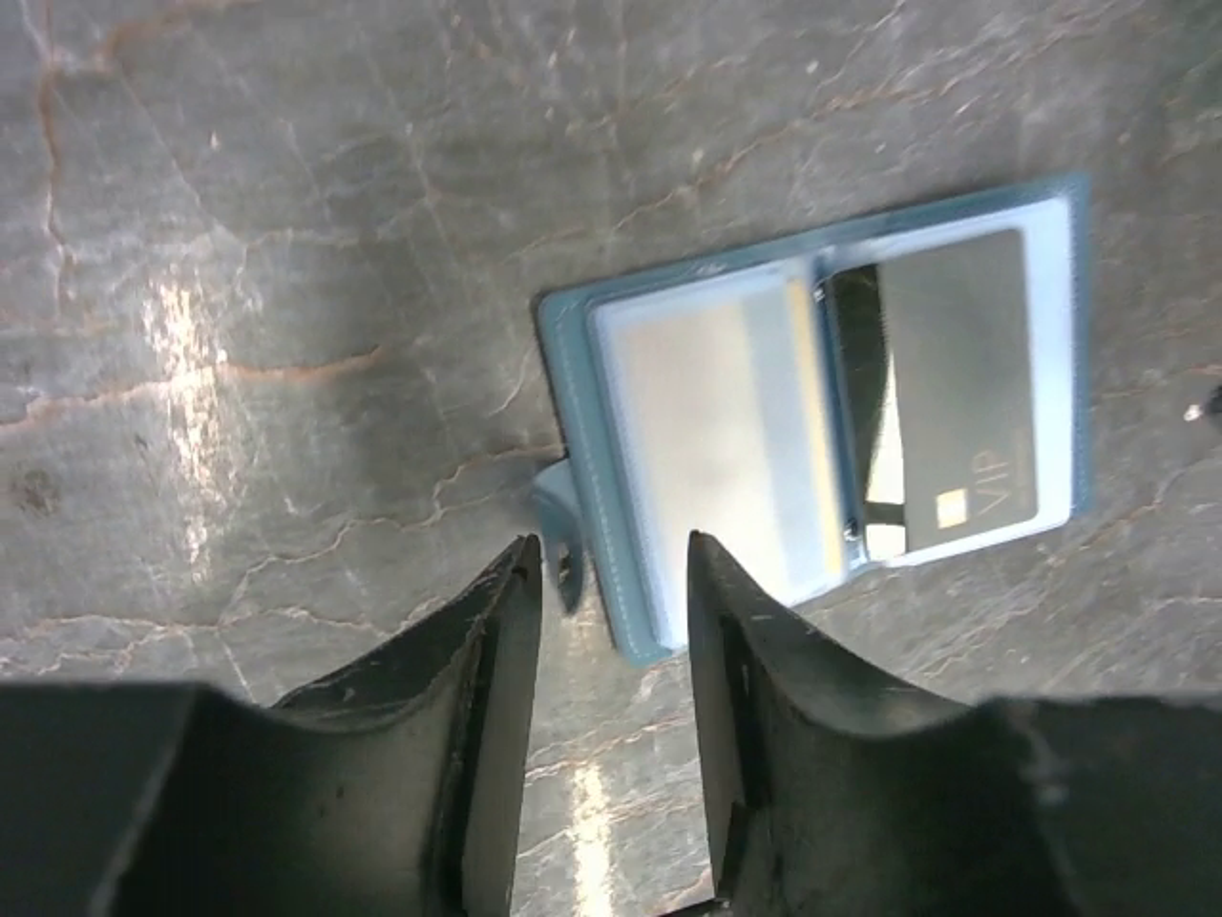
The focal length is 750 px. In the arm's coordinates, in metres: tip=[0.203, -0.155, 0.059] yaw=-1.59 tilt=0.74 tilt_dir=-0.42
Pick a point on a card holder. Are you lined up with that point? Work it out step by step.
Card holder: pixel (611, 575)
Going straight down, the gripper lands at: (549, 502)
Offset right in the image ~ 0.017 m
Offset up in the image ~ -0.023 m
Image right, in the arm's axes = (cos(yaw), sin(yaw)) = (cos(-1.59), sin(-1.59)) = (-0.019, -1.000)
Image up, in the arm's axes = (-sin(yaw), cos(yaw)) = (1.000, -0.019)
Move = offset right * image right + offset up * image up = 0.017 * (-0.019, -1.000) + (-0.023) * (1.000, -0.019) = (-0.023, -0.017) m
New position = tip + move = (0.203, -0.155) + (-0.023, -0.017) = (0.180, -0.172) m
Length of the move = sqrt((-0.023)**2 + (-0.017)**2) = 0.029 m
Lined up (within 0.02 m)? 0.029 >= 0.02, so no
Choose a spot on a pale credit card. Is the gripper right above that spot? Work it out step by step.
Pale credit card: pixel (711, 430)
Going straight down, the gripper lands at: (549, 502)
Offset right in the image ~ 0.045 m
Offset up in the image ~ 0.017 m
Image right, in the arm's axes = (cos(yaw), sin(yaw)) = (cos(-1.59), sin(-1.59)) = (-0.019, -1.000)
Image up, in the arm's axes = (-sin(yaw), cos(yaw)) = (1.000, -0.019)
Move = offset right * image right + offset up * image up = 0.045 * (-0.019, -1.000) + 0.017 * (1.000, -0.019) = (0.016, -0.045) m
New position = tip + move = (0.203, -0.155) + (0.016, -0.045) = (0.219, -0.200) m
Length of the move = sqrt(0.016**2 + (-0.045)**2) = 0.048 m
Lined up (within 0.02 m)? 0.048 >= 0.02, so no
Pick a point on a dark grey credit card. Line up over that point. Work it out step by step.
Dark grey credit card: pixel (959, 392)
Going straight down, the gripper lands at: (549, 502)
Offset right in the image ~ 0.120 m
Offset up in the image ~ 0.025 m
Image right, in the arm's axes = (cos(yaw), sin(yaw)) = (cos(-1.59), sin(-1.59)) = (-0.019, -1.000)
Image up, in the arm's axes = (-sin(yaw), cos(yaw)) = (1.000, -0.019)
Move = offset right * image right + offset up * image up = 0.120 * (-0.019, -1.000) + 0.025 * (1.000, -0.019) = (0.023, -0.120) m
New position = tip + move = (0.203, -0.155) + (0.023, -0.120) = (0.226, -0.275) m
Length of the move = sqrt(0.023**2 + (-0.120)**2) = 0.122 m
Already lined up (within 0.02 m)? 0.122 >= 0.02, so no
